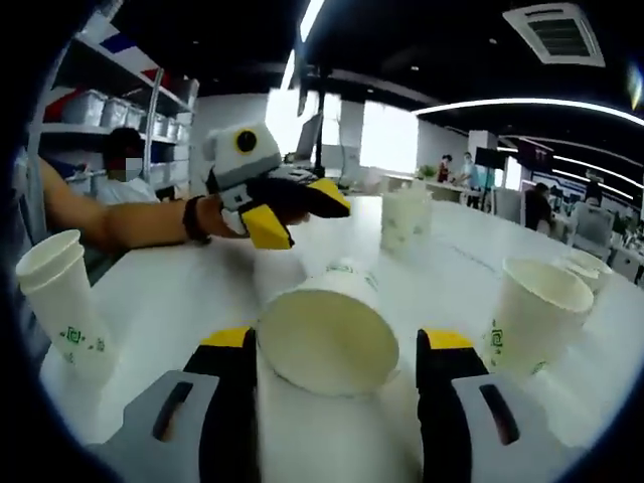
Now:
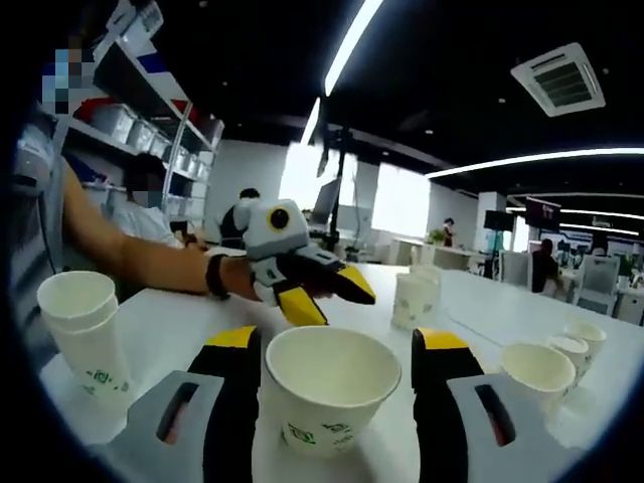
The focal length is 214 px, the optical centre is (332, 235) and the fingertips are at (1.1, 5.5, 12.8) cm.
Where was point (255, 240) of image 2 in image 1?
[222, 168]
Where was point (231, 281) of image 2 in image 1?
[209, 221]
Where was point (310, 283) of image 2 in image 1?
[282, 204]
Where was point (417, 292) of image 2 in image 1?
[404, 211]
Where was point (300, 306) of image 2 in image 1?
[264, 225]
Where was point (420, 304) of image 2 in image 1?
[409, 225]
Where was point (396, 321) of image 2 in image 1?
[385, 244]
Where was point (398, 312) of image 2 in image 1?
[386, 233]
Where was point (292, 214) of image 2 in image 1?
[260, 135]
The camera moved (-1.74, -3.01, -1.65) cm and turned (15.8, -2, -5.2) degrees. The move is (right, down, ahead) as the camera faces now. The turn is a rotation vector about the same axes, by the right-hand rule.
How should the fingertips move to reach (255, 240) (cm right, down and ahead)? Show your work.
Match in image 1: (222, 168)
Lens distortion: too large to triangulate
Depth ≈ 23.1 cm
Right of the camera ≈ -8.7 cm
Down from the camera ≈ 0.6 cm
Offset = (right, down, depth) - fingertips = (-8.7, 0.6, 23.1) - (1.1, 5.5, 12.8) = (-9.8, -4.9, 10.3) cm
Would the fingertips close on that exact spot? no
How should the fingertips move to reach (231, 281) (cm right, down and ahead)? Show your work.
Match in image 1: (209, 221)
Lens distortion: too large to triangulate
Depth ≈ 28.1 cm
Right of the camera ≈ -14.6 cm
Down from the camera ≈ 6.7 cm
Offset = (right, down, depth) - fingertips = (-14.6, 6.7, 28.1) - (1.1, 5.5, 12.8) = (-15.7, 1.2, 15.3) cm
Would the fingertips close on that exact spot? no
